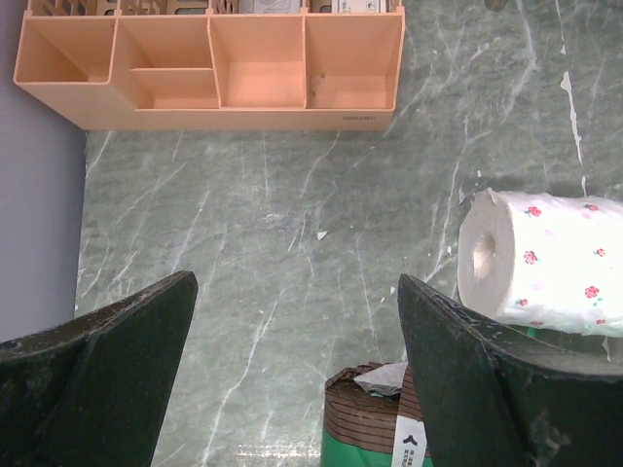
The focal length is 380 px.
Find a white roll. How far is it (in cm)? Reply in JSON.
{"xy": [541, 255], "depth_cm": 25.7}
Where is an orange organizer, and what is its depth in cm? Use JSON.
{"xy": [113, 63], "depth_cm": 31.6}
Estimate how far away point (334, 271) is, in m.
0.37
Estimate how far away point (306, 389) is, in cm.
35.1
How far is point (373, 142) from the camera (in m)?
0.39
